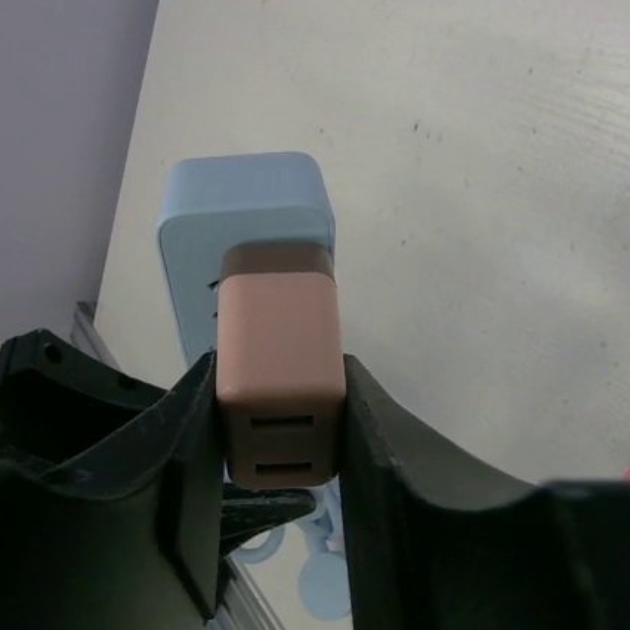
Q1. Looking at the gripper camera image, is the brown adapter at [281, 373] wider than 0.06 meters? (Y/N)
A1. N

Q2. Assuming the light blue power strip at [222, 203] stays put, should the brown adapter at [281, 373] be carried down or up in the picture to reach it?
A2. up

